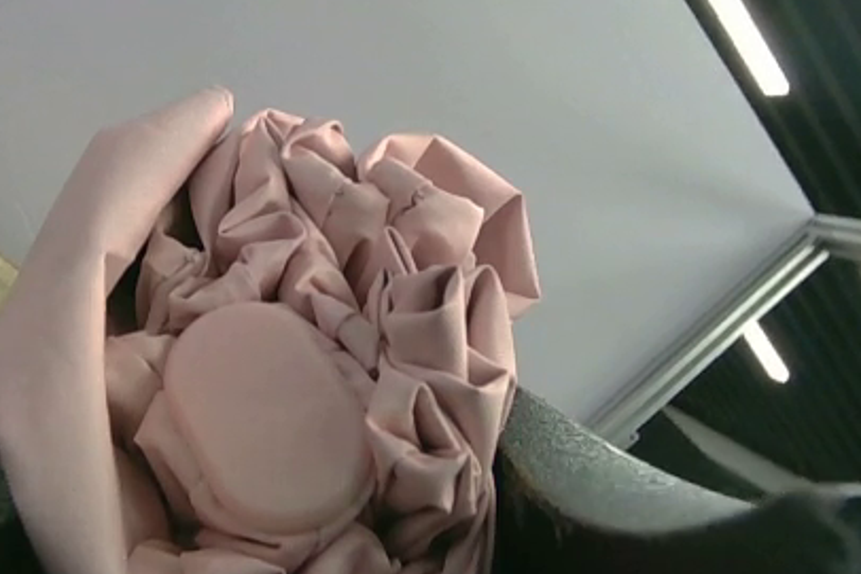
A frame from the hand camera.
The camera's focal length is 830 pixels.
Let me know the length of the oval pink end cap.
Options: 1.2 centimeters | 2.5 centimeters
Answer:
2.5 centimeters
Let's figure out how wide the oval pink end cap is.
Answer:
1.7 centimeters
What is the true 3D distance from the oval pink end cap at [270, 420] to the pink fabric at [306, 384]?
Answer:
0.5 centimeters
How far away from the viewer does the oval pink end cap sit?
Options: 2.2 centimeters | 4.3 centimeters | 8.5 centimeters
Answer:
8.5 centimeters
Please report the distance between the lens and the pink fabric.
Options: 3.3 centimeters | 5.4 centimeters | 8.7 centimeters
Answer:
8.7 centimeters
